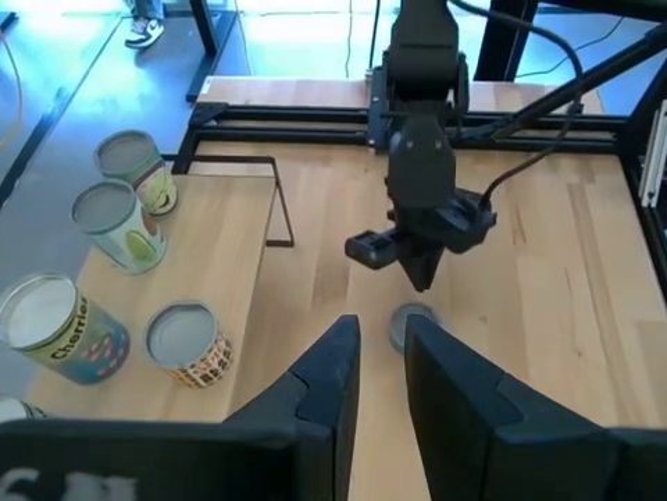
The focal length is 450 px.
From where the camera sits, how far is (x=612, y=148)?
0.730m

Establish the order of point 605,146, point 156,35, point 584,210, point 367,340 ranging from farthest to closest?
point 156,35, point 605,146, point 584,210, point 367,340

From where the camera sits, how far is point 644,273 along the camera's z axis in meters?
0.615

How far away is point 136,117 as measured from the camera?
2.182 m

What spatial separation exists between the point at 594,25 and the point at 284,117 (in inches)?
86.64

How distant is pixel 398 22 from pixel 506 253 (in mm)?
367

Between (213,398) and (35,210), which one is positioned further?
(35,210)

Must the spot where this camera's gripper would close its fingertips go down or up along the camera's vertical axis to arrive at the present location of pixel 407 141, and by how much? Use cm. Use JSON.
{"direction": "up", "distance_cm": 11.2}

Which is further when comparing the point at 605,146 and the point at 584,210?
the point at 605,146

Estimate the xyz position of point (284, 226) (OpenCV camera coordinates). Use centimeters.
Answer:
(-7.6, -3.7, 69.8)

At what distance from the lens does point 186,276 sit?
48.7cm

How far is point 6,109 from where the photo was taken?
2.303 meters

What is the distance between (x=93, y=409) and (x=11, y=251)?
1740mm

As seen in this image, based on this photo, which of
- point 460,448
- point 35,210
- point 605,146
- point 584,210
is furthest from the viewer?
point 35,210

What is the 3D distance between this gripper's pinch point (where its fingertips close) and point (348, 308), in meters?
0.510

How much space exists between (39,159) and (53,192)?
254 millimetres

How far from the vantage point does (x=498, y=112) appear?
0.777 m

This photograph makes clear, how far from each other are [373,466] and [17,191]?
210.7 centimetres

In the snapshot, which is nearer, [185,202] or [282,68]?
[185,202]

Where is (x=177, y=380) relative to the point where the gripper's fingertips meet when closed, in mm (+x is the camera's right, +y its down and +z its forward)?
(-151, 96, 292)

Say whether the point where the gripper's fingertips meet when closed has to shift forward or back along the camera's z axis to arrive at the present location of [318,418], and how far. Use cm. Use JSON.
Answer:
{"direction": "back", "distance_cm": 5.1}

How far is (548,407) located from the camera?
6.3 cm

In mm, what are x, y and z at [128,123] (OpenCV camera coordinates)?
(-986, -611, 2167)

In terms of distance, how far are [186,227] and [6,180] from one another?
1998 millimetres

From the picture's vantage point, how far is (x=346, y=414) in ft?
0.222

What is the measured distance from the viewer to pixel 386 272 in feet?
2.109

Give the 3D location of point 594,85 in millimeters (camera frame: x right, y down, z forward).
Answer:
(371, -234, 634)
